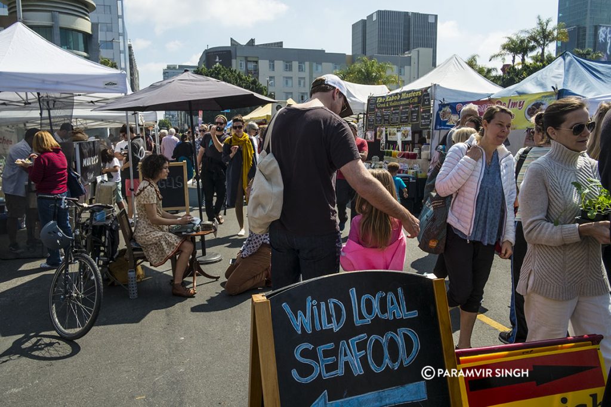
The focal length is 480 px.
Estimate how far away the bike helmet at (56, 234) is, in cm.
447.7
